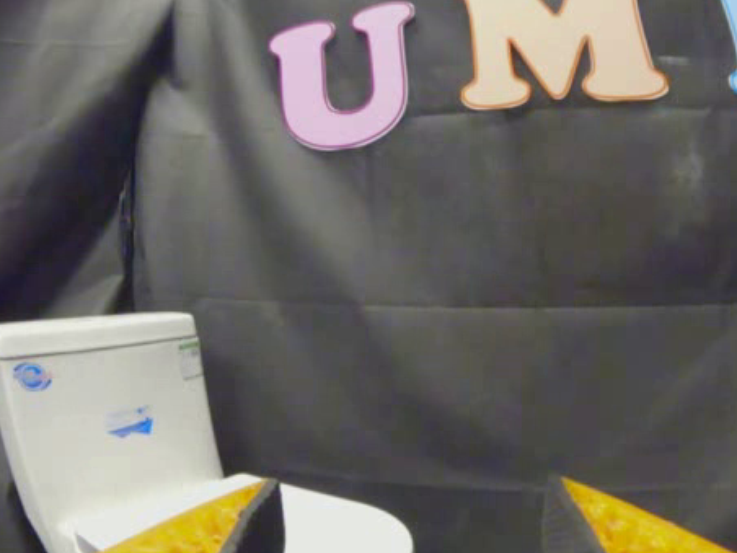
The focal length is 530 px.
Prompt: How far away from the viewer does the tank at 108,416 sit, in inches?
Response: 26.5 in

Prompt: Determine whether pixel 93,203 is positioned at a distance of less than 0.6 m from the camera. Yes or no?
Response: no

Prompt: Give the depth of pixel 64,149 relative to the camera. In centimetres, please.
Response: 87.1 cm

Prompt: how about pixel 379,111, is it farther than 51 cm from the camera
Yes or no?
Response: yes

